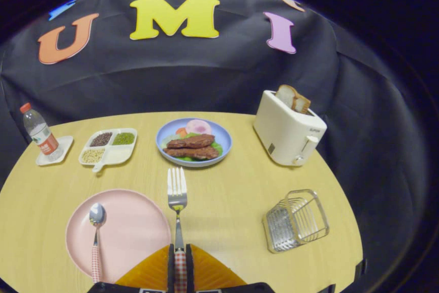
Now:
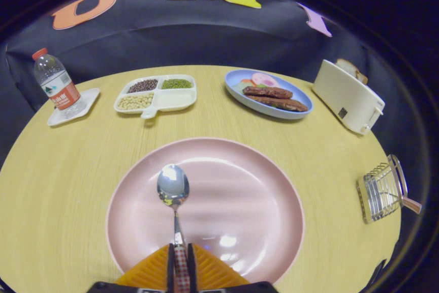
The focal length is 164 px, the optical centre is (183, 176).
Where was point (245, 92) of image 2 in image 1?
[167, 146]
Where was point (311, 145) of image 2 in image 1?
[219, 187]
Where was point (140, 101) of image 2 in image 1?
[95, 155]
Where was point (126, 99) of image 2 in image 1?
[87, 153]
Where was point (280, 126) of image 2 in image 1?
[192, 174]
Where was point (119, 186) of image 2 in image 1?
[73, 215]
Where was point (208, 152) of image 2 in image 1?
[123, 198]
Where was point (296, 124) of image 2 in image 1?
[209, 170]
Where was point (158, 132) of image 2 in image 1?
[103, 181]
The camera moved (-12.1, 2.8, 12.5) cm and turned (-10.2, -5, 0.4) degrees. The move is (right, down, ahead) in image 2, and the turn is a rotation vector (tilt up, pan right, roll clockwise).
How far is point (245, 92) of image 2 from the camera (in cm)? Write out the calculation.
In image 1: (167, 146)
Lens distortion: too large to triangulate
Depth: about 25.1 cm
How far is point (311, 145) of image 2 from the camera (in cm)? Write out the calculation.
In image 1: (219, 187)
Lens distortion: too large to triangulate
Depth: about 22.1 cm
